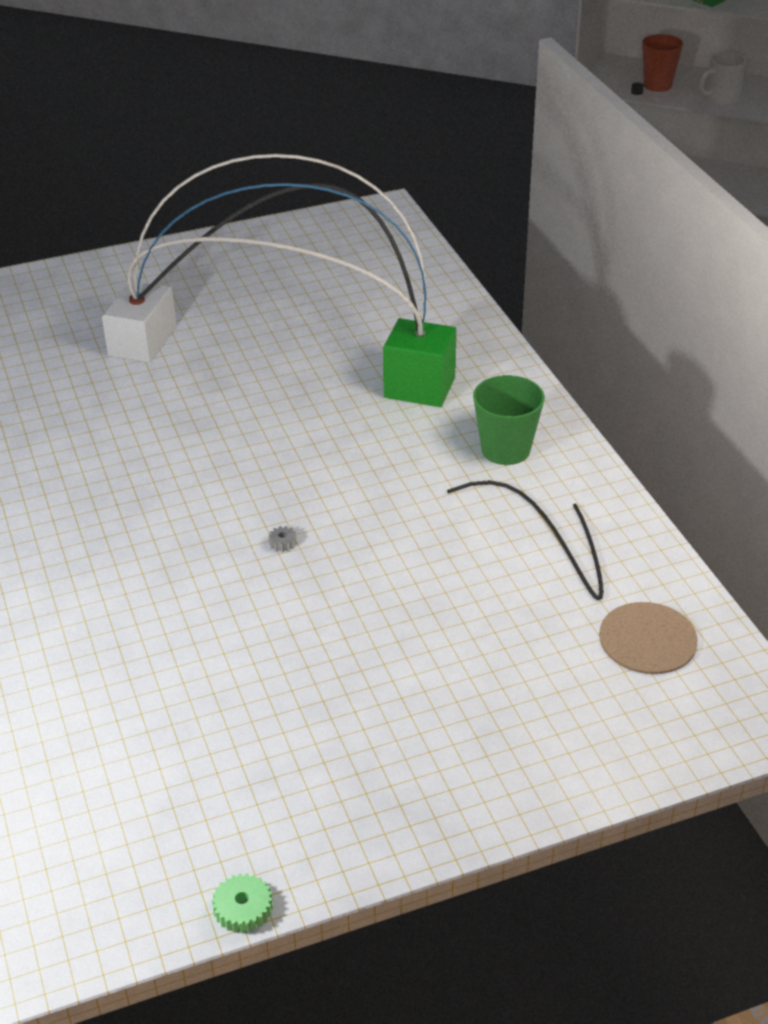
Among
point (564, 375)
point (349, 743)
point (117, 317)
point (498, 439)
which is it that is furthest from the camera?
point (564, 375)

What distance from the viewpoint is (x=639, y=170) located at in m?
2.04

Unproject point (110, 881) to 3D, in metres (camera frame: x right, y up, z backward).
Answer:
(-0.248, -0.335, -1.338)

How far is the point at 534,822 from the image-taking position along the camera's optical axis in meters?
1.38

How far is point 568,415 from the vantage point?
6.088 feet

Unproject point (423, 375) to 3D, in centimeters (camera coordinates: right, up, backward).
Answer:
(4.9, 17.1, -184.4)

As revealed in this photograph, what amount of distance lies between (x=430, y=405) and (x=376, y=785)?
1.992ft

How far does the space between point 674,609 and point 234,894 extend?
1.886 feet

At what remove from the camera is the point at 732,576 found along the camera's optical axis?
6.795 feet

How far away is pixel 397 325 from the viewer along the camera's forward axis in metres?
1.87

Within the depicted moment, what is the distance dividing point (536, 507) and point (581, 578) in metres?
0.13

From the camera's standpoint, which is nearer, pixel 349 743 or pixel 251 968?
pixel 349 743

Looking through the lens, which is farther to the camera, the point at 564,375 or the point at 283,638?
the point at 564,375

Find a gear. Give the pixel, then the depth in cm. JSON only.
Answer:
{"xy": [282, 539], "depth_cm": 166.6}

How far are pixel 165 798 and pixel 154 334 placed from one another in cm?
74.6

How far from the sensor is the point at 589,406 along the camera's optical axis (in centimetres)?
239.1

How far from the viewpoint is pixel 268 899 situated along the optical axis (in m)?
1.30

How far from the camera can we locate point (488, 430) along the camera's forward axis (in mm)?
1748
